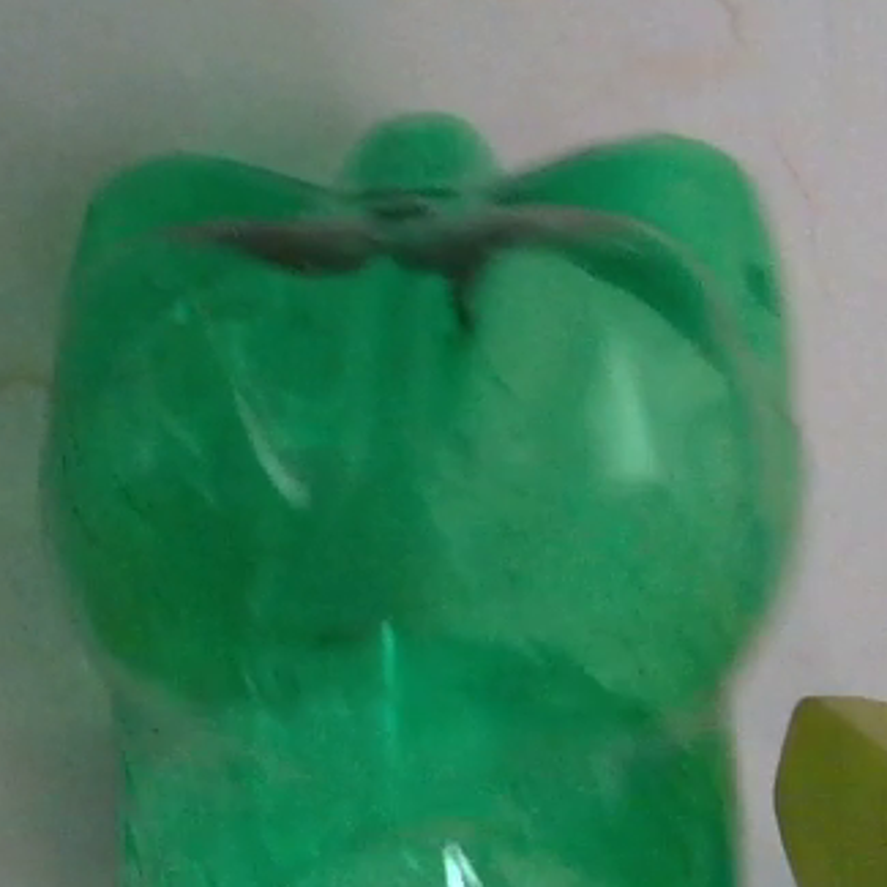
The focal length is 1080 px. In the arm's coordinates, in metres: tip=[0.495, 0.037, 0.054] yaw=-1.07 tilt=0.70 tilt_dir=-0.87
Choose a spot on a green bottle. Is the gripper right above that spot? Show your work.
Green bottle: at (410, 577)
Where the gripper would land: (319, 755)
Error right in the picture ≈ -0.004 m
Error up in the picture ≈ 0.025 m
Picture right, in the arm's axes = (cos(yaw), sin(yaw)) = (cos(-1.07), sin(-1.07)) = (0.480, -0.877)
Picture up, in the arm's axes = (-sin(yaw), cos(yaw)) = (0.877, 0.480)
Move = error right × picture right + error up × picture up = -0.004 × (0.480, -0.877) + 0.025 × (0.877, 0.480) = (0.020, 0.016) m
Goal = tip + move = (0.495, 0.037) + (0.020, 0.016) = (0.515, 0.053) m
Length of the move = √(0.020² + 0.016²) = 0.026 m
Lined up (within 0.02 m)? 0.026 ≥ 0.02, so no
